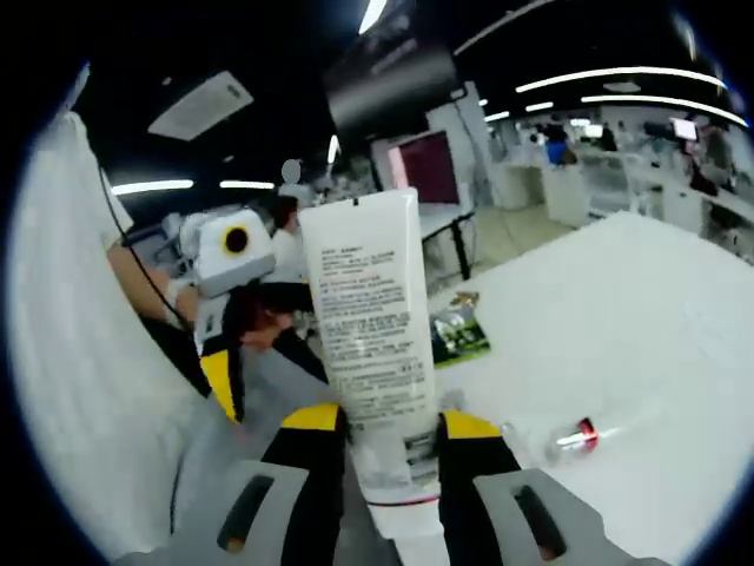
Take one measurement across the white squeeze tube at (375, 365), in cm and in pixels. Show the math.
Physical size ≈ 4.3 cm
Edge pixels: (327, 371), (431, 360)
Apparent size = √((431 - 327)² + (371 - 360)²) = 105 px
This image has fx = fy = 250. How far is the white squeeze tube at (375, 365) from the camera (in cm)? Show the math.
Distance from the camera = focal length · physical size / apparent size = 250 · 4.3 / 105 = 10.2 cm
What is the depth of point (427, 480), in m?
0.094
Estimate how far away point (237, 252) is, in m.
0.180
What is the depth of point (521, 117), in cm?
324.1
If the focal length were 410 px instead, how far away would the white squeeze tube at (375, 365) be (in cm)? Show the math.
Distance from the camera = focal length · physical size / apparent size = 410 · 4.3 / 105 = 16.8 cm
